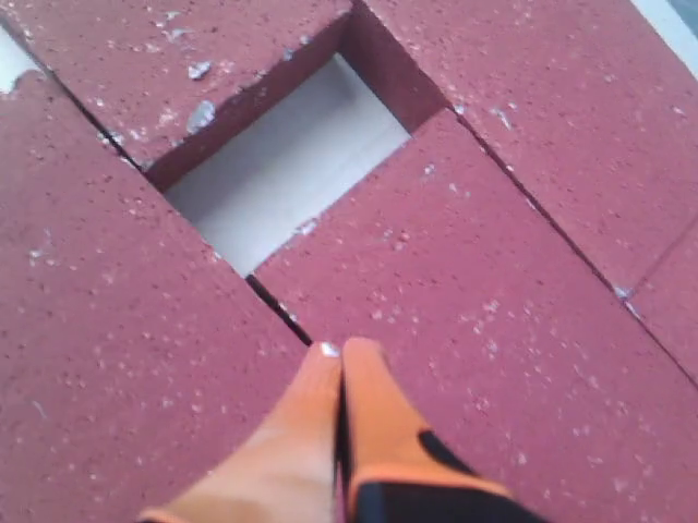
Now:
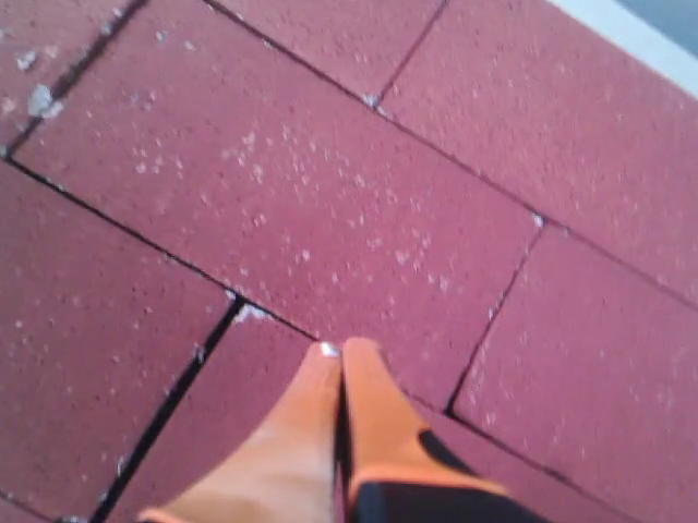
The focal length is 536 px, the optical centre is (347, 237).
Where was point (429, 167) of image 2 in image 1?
[668, 380]
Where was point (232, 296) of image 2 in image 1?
hidden
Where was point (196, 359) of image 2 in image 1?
out of view
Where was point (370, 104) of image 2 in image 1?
[622, 295]
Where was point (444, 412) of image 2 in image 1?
out of view
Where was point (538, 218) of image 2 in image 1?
out of view
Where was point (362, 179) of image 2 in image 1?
[599, 378]
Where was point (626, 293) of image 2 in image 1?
out of view
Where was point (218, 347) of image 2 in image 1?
out of view
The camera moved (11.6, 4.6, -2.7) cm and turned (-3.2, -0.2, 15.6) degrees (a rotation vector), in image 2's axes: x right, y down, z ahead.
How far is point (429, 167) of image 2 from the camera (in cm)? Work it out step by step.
In image 1: (668, 380)
Lens distortion: small
Corrected for the turn = (668, 380) rotated by (3.2, 0.2, -15.6) degrees = (690, 258)
Shift in x = 690 - 429 = 261 px
Pixels from centre = 690 - 347 = 343 px
Depth = (focal length * move right - pixels from centre * move ahead) / shift = (536 * 11.6 - 343 * (-2.7)) / 261 = (6217.6 - (-926.1)) / 261 = 7143.7 / 261 = 27.4 cm
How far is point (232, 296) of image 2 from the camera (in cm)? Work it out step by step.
In image 1: hidden, so can't triangulate
Estimated depth ≈ 25.1 cm
